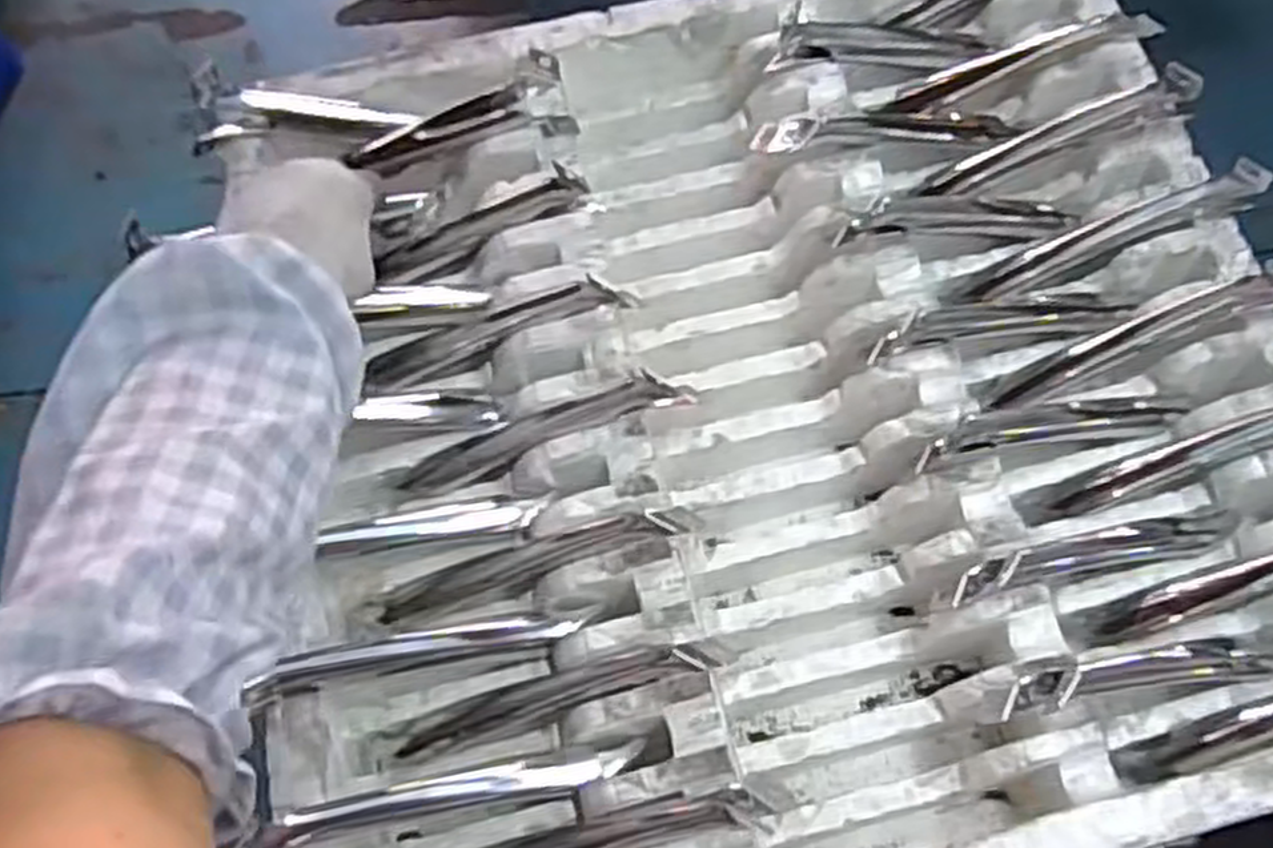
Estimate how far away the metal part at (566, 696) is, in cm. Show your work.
Endpoints: (397, 746), (706, 651)
Real size ≈ 15.4 cm
Apparent size = √((706 - 397)² + (746 - 651)²) = 323 px
Focal length ≈ 1040 px
Distance = focal length · real size / apparent size = 1040 · 15.4 / 323 = 49.6 cm
